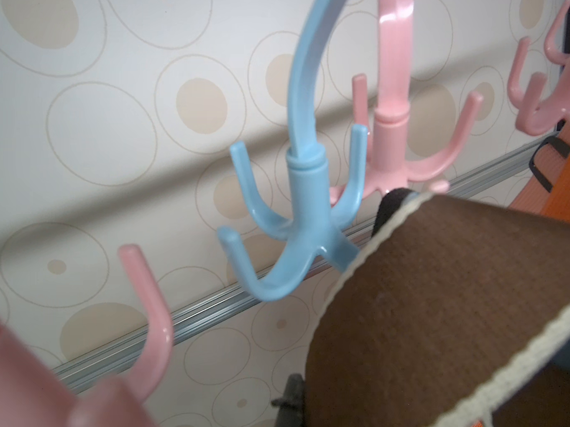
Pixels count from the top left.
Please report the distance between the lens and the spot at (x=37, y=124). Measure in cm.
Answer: 31.6 centimeters
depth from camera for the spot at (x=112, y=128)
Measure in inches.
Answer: 13.1 inches
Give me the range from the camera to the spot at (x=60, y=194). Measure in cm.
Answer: 33.6 centimeters
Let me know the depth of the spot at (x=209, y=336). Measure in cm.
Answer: 43.9 centimeters
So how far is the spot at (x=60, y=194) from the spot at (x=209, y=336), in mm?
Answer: 260 millimeters
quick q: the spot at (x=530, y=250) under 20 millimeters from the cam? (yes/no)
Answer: no
